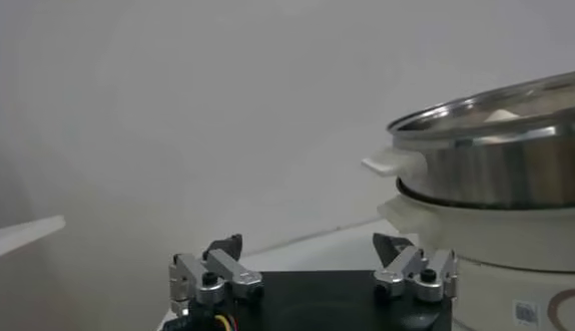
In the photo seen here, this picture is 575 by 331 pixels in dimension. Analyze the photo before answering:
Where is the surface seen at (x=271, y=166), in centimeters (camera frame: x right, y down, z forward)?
(-3.2, 0.1, 68.4)

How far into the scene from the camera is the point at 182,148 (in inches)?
26.53

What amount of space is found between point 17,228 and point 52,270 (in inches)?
10.29

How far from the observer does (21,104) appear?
651mm

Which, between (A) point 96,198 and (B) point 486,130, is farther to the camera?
(A) point 96,198

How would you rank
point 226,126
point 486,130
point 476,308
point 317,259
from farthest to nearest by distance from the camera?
point 226,126, point 317,259, point 476,308, point 486,130

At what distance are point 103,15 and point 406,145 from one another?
0.62 metres

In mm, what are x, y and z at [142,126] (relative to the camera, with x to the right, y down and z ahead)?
(-291, -78, 664)

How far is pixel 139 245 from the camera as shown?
2.323ft

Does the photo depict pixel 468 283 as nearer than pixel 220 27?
Yes

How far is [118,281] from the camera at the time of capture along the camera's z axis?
0.72 m

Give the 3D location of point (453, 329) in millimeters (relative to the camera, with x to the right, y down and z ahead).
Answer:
(174, 171, 341)

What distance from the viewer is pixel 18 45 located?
63.1cm

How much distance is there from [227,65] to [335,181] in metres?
0.32

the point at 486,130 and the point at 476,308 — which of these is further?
the point at 476,308

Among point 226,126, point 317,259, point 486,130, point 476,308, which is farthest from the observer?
point 226,126

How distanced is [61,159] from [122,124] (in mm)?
148

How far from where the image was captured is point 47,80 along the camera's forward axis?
0.64 metres

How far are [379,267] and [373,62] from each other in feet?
1.28

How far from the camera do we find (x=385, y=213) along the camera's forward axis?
0.37 m

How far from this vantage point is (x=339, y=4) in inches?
24.90

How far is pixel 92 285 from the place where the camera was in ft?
2.37

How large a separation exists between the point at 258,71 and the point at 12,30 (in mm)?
474
